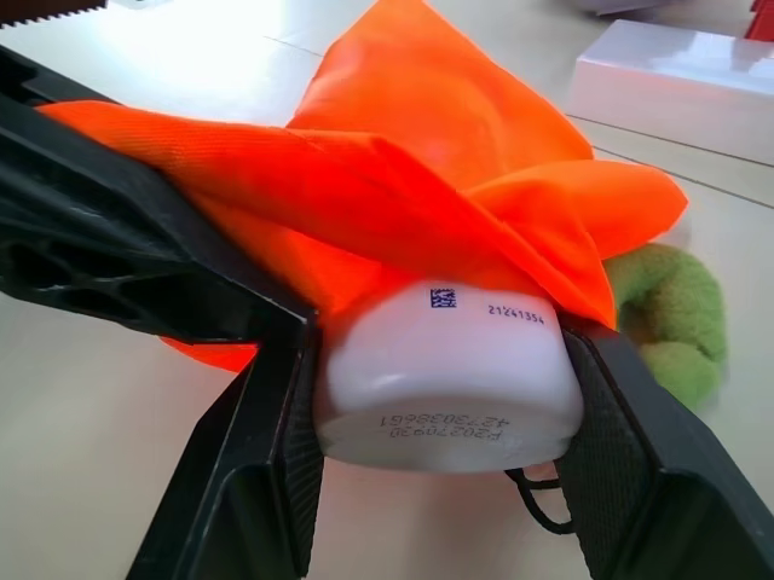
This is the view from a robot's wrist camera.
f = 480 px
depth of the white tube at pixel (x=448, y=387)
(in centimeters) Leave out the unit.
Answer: 6.7
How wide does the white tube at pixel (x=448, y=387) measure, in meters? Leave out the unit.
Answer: 0.040
